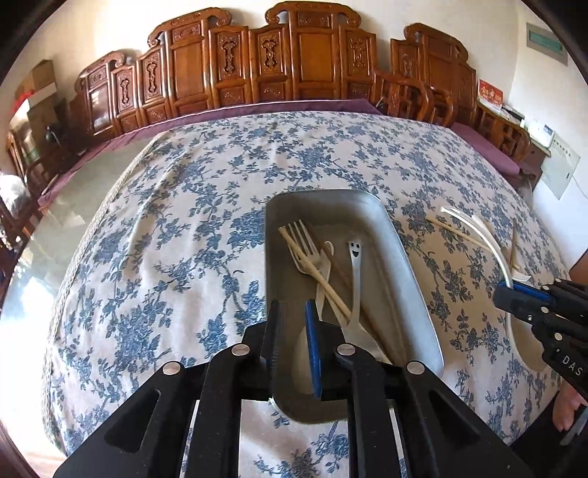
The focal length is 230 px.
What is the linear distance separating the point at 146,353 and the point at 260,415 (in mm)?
125

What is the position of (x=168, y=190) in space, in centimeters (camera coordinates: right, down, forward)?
(-21.4, -10.2, 33.4)

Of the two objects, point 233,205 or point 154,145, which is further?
point 154,145

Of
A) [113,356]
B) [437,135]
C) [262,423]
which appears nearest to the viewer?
[262,423]

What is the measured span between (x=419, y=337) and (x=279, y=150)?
14.95 inches

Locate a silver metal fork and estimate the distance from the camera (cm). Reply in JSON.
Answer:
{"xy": [303, 244], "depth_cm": 23.3}

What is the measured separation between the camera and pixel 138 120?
0.98 m

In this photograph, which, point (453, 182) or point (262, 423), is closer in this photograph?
point (262, 423)

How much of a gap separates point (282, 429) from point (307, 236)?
0.19 meters

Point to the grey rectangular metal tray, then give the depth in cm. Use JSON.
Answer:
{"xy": [404, 265], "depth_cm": 18.1}

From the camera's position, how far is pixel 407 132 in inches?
19.45

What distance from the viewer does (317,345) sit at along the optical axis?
85 millimetres

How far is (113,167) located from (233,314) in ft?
1.85

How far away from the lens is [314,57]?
0.88 meters

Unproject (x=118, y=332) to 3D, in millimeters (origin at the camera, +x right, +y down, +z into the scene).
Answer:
(-194, 92, 183)

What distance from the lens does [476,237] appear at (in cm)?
26.1

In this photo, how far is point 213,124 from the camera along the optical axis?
52.5cm

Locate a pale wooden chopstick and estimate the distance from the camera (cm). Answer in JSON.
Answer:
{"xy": [312, 272], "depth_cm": 20.5}

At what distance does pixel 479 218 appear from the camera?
275mm

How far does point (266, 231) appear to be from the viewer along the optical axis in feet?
0.66
